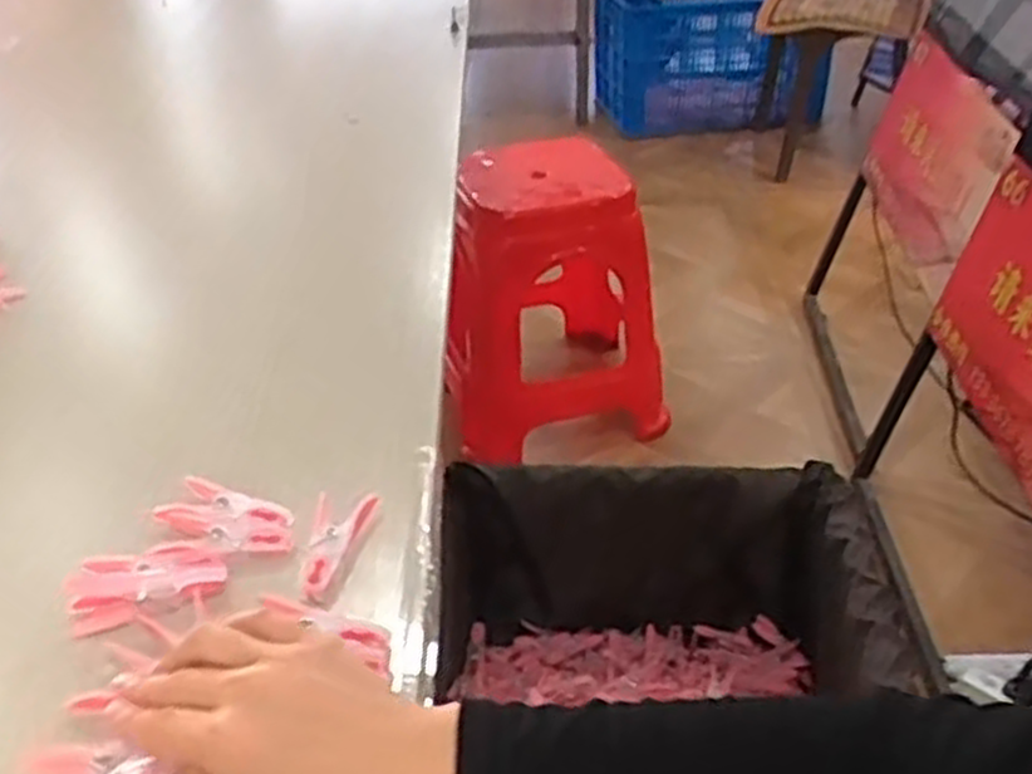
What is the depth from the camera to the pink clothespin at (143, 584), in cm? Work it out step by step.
Edges: (67, 607), (223, 559)
Physical size parallel to the image plane ≈ 8.8 cm
Apparent size = √((223 − 67)² + (607 − 559)²) = 163 px
Focal length ≈ 1000 px
Depth = focal length × physical size / apparent size = 1000 × 8.8 / 163 = 54.0 cm
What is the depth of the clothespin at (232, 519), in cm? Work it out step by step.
Edges: (157, 506), (290, 551)
Physical size parallel to the image plane ≈ 8.2 cm
Apparent size = √((290 − 157)² + (551 − 506)²) = 140 px
Depth = focal length × physical size / apparent size = 1000 × 8.2 / 140 = 58.6 cm
